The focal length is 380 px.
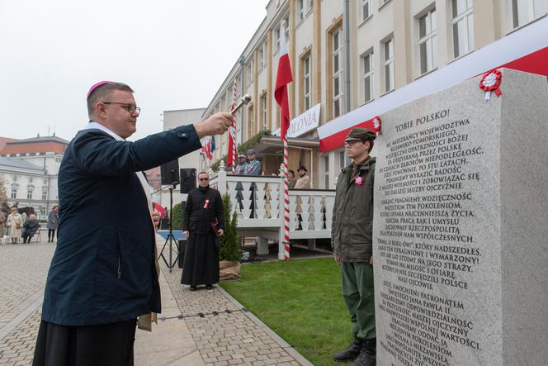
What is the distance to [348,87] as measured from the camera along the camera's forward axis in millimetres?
14180

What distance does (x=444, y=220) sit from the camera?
7.11 ft

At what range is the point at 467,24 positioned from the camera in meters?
9.49

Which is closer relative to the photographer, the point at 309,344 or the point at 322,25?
the point at 309,344

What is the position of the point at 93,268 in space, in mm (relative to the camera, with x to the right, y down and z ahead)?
(-866, 412, 1805)

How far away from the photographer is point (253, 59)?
2636 centimetres

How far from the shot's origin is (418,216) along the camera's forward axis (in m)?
2.39

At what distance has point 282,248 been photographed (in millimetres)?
10383

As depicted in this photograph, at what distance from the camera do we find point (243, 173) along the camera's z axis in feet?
37.4

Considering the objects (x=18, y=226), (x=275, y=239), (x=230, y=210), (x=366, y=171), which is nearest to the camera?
(x=366, y=171)

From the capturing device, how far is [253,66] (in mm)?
26266

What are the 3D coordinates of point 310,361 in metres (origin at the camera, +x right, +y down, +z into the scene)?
(0.35, 1.68, 3.54)

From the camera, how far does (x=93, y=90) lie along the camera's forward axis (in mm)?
2064

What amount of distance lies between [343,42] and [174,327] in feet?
42.6

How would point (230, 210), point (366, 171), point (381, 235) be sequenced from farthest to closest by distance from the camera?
point (230, 210) → point (366, 171) → point (381, 235)

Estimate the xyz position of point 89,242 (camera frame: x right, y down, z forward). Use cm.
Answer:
(-90, 29, 183)

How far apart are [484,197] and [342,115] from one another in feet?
40.7

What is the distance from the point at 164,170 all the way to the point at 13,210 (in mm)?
16076

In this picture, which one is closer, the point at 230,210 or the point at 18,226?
the point at 230,210

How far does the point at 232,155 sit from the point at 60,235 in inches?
431

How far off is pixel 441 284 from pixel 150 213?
173 cm

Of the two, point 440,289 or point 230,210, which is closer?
point 440,289

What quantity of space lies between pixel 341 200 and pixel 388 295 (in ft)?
4.18
